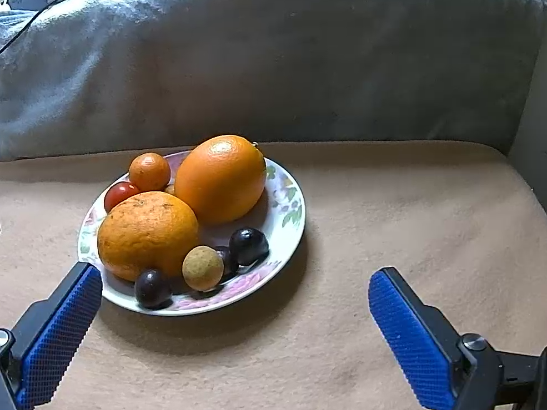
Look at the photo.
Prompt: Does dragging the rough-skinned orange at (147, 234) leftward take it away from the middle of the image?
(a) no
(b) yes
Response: b

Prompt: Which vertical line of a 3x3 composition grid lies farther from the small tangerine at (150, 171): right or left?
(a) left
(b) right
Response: b

